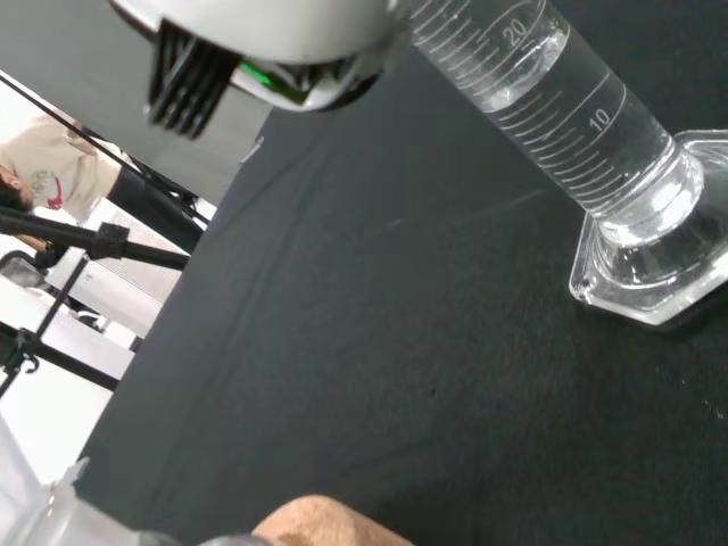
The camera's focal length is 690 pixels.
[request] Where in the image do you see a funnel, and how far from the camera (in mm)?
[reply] I don't see a funnel.
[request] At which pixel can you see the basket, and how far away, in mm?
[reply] I don't see any basket in this image.
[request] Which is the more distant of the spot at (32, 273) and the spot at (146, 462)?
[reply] Of the spot at (32, 273) and the spot at (146, 462), the one sitting further away is the spot at (32, 273).
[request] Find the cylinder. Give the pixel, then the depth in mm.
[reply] (569, 114), 156 millimetres
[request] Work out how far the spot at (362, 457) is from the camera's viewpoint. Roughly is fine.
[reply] In camera coordinates, the spot at (362, 457) has a depth of 234 millimetres.
